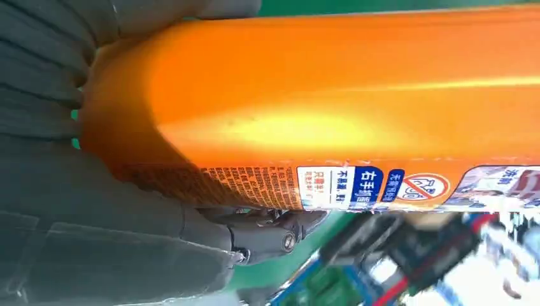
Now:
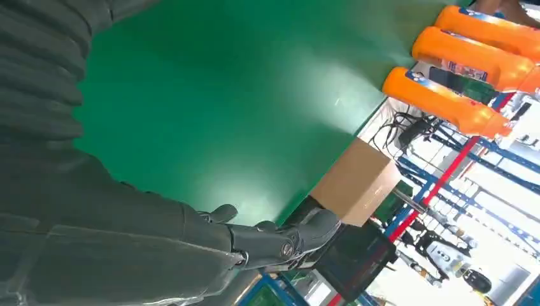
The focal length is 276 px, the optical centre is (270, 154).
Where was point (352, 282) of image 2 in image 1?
[423, 264]
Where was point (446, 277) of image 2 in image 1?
out of view
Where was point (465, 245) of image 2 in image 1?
out of view
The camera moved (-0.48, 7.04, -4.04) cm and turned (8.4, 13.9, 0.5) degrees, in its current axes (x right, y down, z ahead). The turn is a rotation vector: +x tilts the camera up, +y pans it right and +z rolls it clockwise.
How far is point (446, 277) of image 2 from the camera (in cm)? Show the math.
Same point in image 1: out of view, so can't triangulate
Depth ~ 266.8 cm
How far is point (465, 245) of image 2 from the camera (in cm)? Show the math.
Same point in image 1: out of view, so can't triangulate
Depth ~ 270.2 cm
